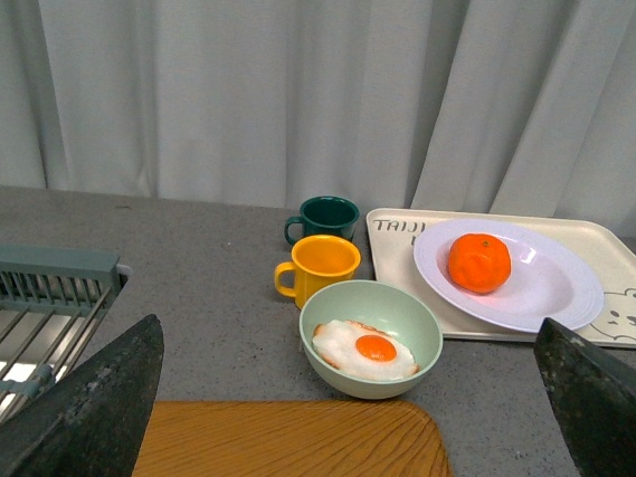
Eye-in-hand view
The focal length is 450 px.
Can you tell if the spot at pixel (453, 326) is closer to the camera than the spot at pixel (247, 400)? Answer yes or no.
no
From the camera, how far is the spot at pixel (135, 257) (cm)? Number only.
58.8
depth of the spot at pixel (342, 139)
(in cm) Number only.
66.1
